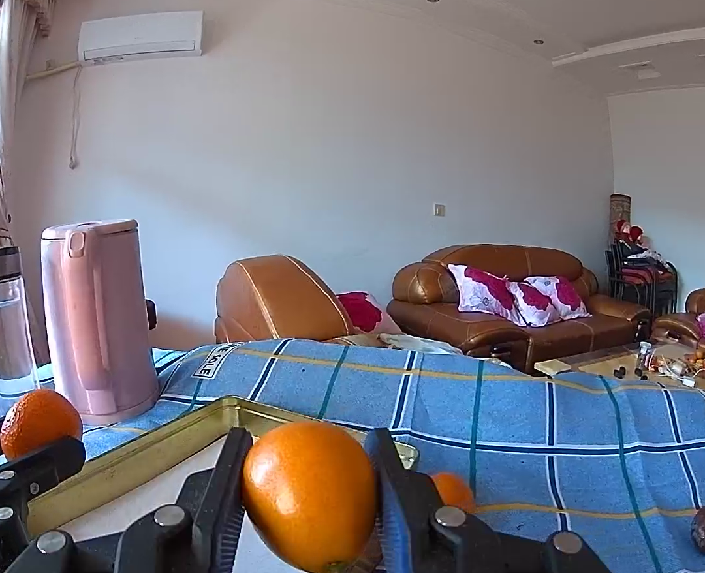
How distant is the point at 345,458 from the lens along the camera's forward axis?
9.2 cm

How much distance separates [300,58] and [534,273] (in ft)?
7.660

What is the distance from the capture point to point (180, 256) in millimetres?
2342

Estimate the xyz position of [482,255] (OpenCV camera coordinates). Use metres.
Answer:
(0.969, -0.245, 2.876)

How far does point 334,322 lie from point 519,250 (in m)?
2.254

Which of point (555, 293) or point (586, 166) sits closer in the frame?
point (555, 293)

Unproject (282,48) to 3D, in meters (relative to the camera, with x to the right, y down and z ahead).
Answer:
(-0.422, -1.644, 2.370)

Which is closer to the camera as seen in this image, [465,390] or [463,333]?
[465,390]

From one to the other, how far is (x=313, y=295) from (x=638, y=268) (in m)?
3.345

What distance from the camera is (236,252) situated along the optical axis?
247.4cm

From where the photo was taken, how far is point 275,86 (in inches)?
94.59

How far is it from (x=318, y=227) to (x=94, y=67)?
6.217 ft

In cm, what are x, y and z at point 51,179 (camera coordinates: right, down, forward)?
(-183.5, -74.6, 192.5)

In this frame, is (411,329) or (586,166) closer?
(411,329)

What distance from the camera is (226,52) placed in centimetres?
223.5

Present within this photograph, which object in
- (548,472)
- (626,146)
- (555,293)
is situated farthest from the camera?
(626,146)

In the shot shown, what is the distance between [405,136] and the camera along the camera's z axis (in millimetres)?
2806

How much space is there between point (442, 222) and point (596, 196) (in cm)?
218.2

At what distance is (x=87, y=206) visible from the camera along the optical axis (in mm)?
2059

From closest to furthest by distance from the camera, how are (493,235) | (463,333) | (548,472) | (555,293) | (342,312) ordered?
(548,472)
(342,312)
(463,333)
(555,293)
(493,235)

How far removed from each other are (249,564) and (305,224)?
2494 mm

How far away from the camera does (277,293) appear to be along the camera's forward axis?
54.55 inches

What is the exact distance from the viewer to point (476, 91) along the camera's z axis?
2.996 metres
